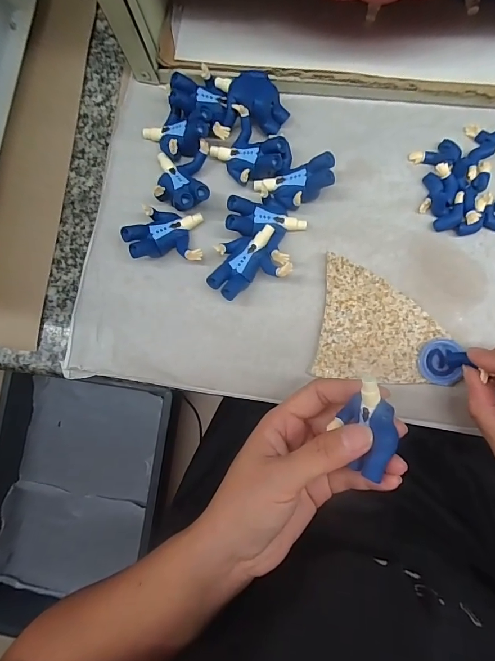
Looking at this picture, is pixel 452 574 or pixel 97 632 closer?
pixel 97 632

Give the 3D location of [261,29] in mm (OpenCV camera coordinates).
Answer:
(10, -226, 283)

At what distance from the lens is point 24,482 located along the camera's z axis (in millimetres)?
991

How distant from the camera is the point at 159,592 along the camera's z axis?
217mm

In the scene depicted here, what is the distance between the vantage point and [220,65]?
10.70 inches

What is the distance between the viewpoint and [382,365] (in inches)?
10.01

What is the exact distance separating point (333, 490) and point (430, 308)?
0.452 ft

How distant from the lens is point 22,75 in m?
0.29

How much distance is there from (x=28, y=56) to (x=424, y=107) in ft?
1.00

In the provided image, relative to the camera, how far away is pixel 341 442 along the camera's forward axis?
0.640 ft

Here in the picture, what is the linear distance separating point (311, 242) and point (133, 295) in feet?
0.45

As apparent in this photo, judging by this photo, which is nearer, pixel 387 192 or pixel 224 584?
pixel 224 584

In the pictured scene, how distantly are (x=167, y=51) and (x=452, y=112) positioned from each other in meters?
0.21

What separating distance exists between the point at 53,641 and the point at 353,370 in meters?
0.27

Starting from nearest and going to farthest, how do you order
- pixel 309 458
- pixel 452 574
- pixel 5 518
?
pixel 309 458, pixel 452 574, pixel 5 518

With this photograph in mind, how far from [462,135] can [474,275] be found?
0.10 metres

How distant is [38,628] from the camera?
10.24 inches

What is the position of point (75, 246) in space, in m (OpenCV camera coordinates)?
(-0.131, -0.063, 0.286)

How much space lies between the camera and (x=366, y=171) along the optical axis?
10.74 inches

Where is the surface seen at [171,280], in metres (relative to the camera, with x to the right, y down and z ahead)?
(-0.057, -0.037, 0.280)

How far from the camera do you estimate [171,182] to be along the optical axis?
0.27 meters

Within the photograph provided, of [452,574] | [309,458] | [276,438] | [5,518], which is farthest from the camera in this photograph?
[5,518]

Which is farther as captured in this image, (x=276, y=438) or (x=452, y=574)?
(x=452, y=574)
